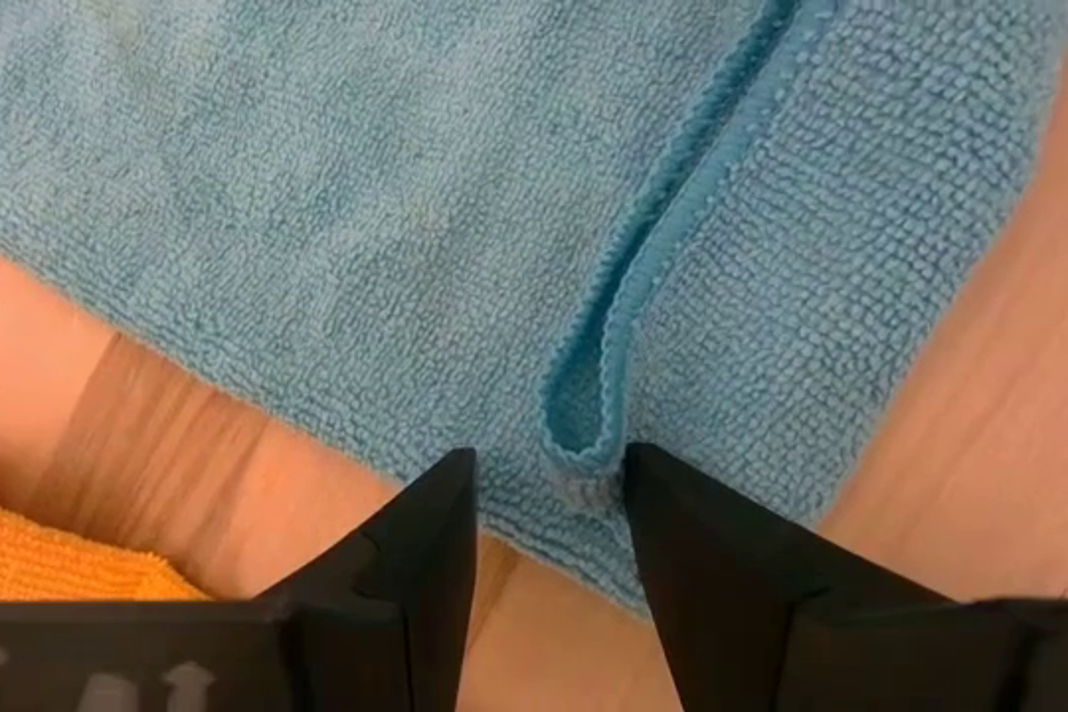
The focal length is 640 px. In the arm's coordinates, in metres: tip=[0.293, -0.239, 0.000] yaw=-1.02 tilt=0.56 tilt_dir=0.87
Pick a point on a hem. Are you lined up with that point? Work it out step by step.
Hem: at (618, 356)
Going straight down, the gripper lands at: (548, 473)
Gap right in the image ~ 0.013 m
Gap up in the image ~ 0.020 m
Image right, in the arm's axes = (cos(yaw), sin(yaw)) = (cos(-1.02), sin(-1.02)) = (0.523, -0.852)
Image up, in the arm's axes = (-sin(yaw), cos(yaw)) = (0.852, 0.523)
Move = gap right * image right + gap up * image up = 0.013 * (0.523, -0.852) + 0.020 * (0.852, 0.523) = (0.024, -0.001) m
New position = tip + move = (0.293, -0.239) + (0.024, -0.001) = (0.317, -0.240) m
Length of the move = sqrt(0.024**2 + (-0.001)**2) = 0.024 m
Lined up (within 0.02 m)? 0.024 >= 0.02, so no
